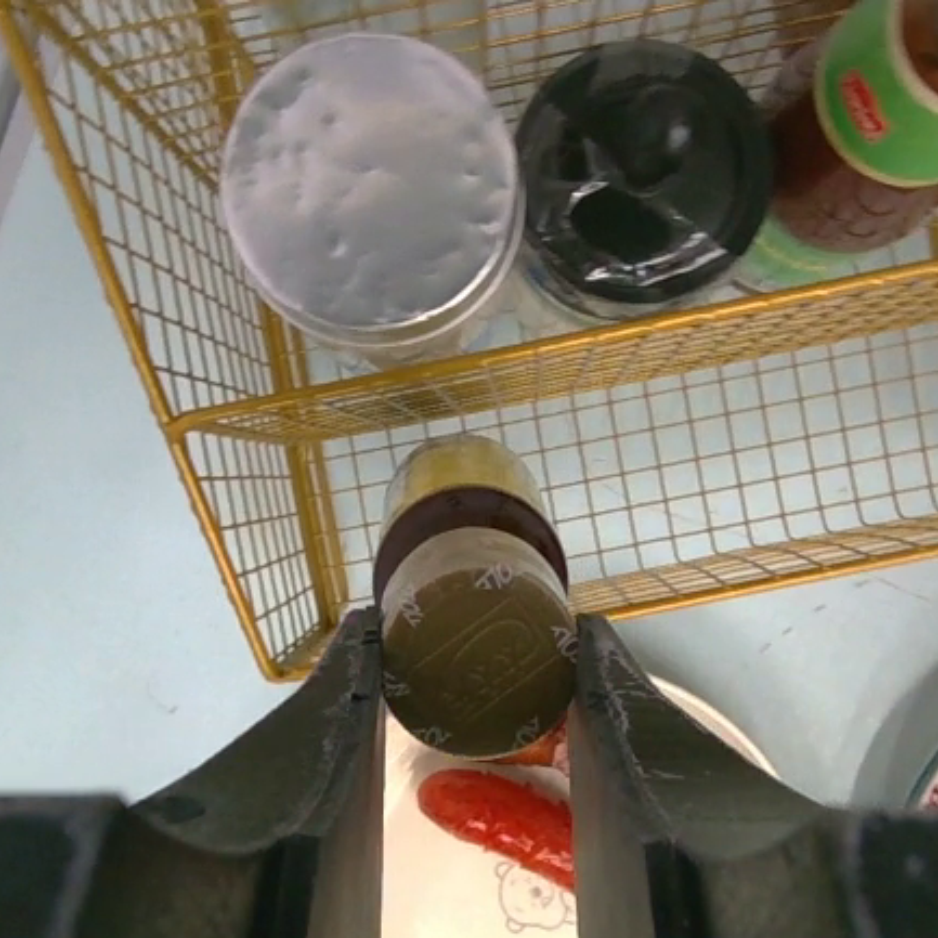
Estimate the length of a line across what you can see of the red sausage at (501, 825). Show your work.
Physical size ~ 2.6 cm
Endpoints: (490, 850), (520, 785)
Size in the image = sqrt((520 - 490)**2 + (850 - 785)**2) = 72 px
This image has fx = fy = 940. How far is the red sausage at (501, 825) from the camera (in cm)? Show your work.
Distance from the camera = focal length * physical size / size in the image = 940 * 2.6 / 72 = 33.9 cm
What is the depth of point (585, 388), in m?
0.348
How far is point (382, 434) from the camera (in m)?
0.364
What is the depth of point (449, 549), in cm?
13.7
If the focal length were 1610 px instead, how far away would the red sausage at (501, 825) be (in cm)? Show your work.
Distance from the camera = focal length * physical size / size in the image = 1610 * 2.6 / 72 = 58.1 cm
